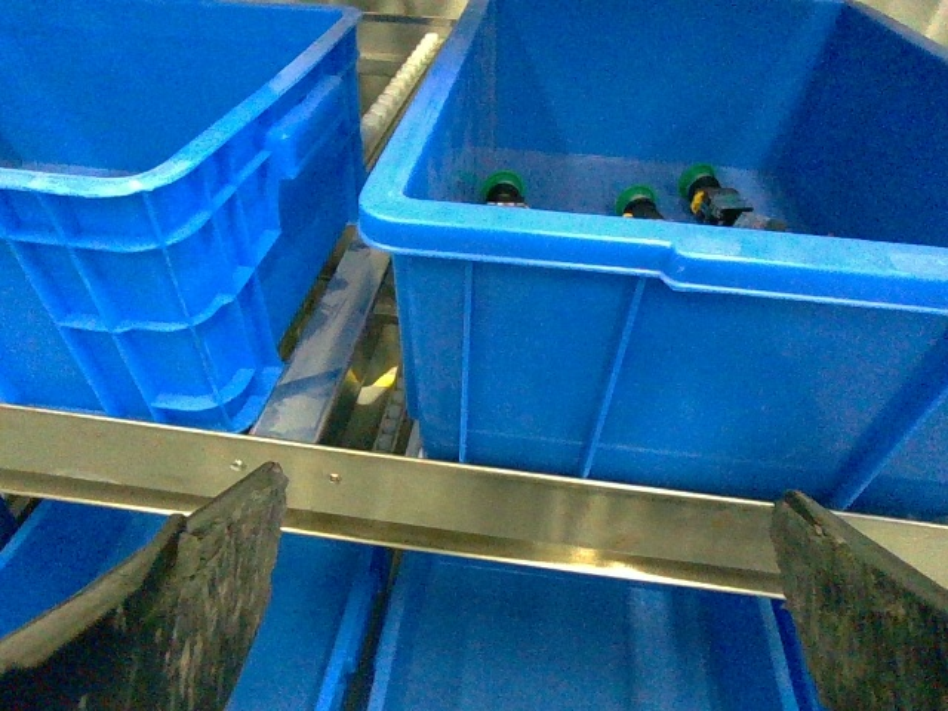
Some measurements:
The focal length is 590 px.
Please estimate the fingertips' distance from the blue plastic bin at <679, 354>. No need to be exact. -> Around 167 millimeters.
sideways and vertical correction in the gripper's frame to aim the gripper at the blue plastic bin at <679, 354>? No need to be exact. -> Right 77 millimeters / down 51 millimeters.
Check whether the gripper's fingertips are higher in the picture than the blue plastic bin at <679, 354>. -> No.
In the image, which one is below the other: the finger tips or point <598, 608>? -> Point <598, 608>.
